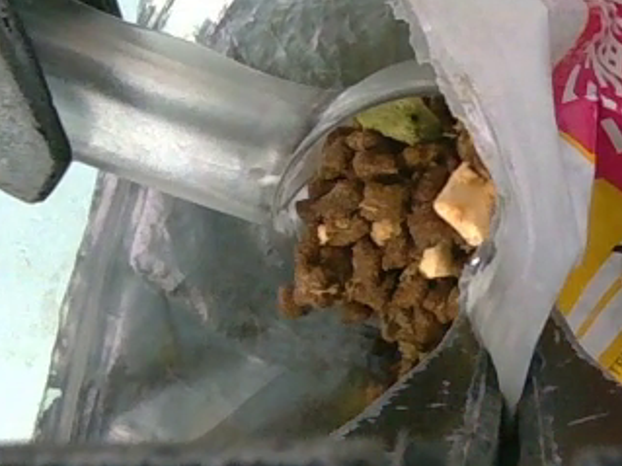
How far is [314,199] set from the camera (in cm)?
15.9

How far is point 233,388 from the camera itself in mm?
264

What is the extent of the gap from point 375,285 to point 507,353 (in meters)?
0.06

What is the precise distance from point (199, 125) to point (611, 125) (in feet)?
0.26

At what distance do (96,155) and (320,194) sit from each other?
4.3 centimetres

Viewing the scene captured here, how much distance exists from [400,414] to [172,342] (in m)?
0.18

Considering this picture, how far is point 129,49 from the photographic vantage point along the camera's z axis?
6.51 inches

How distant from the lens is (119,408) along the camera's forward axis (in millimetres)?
258

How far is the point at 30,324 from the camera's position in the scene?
36.5 cm

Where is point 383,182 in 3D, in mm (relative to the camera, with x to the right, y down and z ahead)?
(13, -9, 152)

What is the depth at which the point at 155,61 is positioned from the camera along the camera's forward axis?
0.17 m

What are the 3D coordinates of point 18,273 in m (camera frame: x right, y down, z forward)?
(-0.111, 0.015, 0.364)

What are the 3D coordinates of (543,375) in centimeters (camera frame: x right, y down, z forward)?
(2.7, 1.7, 9.5)

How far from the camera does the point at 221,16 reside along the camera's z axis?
0.769 feet

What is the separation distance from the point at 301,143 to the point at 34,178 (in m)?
0.04

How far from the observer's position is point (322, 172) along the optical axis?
15.7 centimetres

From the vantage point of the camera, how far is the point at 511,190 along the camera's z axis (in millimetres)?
106

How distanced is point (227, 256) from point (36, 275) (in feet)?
0.45
